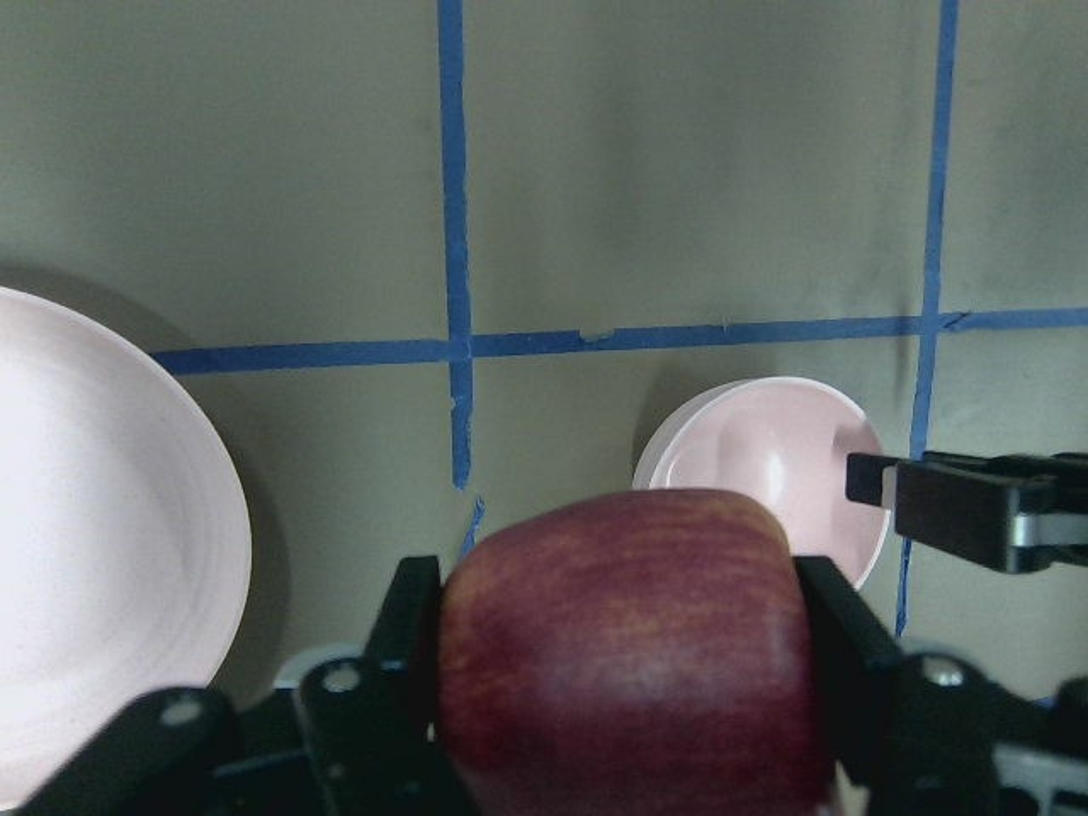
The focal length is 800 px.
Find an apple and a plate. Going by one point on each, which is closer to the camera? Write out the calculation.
Apple: at (624, 662), depth ≈ 12.8 cm
Plate: at (123, 500), depth ≈ 30.6 cm
Depths: 12.8 < 30.6
Closer to the camera: apple
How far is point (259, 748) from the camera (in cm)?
10.1
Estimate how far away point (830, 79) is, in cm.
36.5
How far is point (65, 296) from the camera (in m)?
0.291
